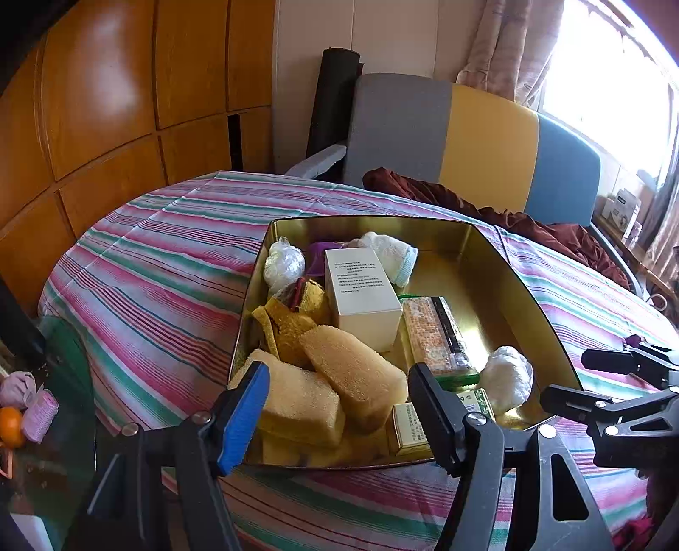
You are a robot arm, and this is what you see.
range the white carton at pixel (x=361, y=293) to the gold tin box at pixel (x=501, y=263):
18.9 cm
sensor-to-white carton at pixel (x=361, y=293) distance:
20.7 cm
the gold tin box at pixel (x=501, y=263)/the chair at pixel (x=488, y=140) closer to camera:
the gold tin box
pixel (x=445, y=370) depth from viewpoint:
18.6 cm
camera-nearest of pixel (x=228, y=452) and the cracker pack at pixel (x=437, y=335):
pixel (x=228, y=452)
